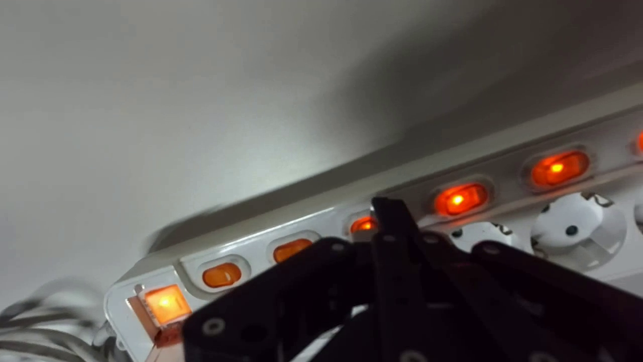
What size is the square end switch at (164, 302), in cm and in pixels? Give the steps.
Actual span ≈ 2.2 cm
Edges: (158, 288), (174, 322)
Span in pixels = √((174 - 158)² + (322 - 288)²) = 38 px
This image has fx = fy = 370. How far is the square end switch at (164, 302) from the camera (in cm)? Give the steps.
Depth = focal length × actual span / span in pixels = 370 × 2.2 / 38 = 21.4 cm
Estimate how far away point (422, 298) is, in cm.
9.1
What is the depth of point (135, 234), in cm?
23.4
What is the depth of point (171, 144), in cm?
21.4
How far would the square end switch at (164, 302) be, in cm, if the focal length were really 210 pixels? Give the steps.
Depth = focal length × actual span / span in pixels = 210 × 2.2 / 38 = 12.2 cm
